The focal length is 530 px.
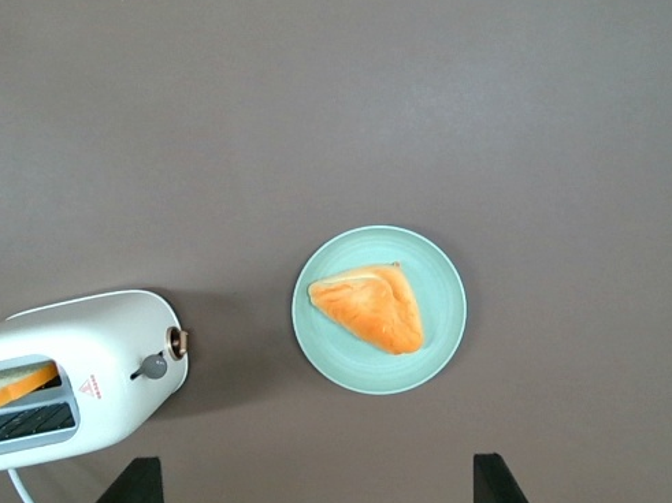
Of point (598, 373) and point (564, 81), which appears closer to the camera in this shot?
point (564, 81)

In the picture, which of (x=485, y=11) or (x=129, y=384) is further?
(x=485, y=11)

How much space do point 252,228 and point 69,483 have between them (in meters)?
0.416

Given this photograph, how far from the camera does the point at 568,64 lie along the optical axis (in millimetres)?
575

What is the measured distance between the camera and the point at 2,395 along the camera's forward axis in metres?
0.457

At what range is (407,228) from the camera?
2.000 feet

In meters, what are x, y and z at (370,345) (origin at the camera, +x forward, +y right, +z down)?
(0.622, 0.041, 0.112)

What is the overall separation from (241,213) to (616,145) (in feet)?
1.423

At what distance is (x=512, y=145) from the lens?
1.938 feet

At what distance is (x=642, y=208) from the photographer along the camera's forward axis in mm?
590

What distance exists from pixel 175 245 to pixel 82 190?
0.411 ft

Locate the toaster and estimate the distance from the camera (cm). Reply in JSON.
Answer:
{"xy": [44, 397], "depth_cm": 49.7}

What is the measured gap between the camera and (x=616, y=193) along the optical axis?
59.0 centimetres

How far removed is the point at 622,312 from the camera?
1.995 ft

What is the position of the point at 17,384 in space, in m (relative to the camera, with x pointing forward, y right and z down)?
(0.471, -0.283, 0.119)

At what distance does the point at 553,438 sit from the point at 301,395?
31.7cm

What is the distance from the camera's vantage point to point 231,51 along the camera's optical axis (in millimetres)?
597

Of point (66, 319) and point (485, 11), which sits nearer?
point (66, 319)
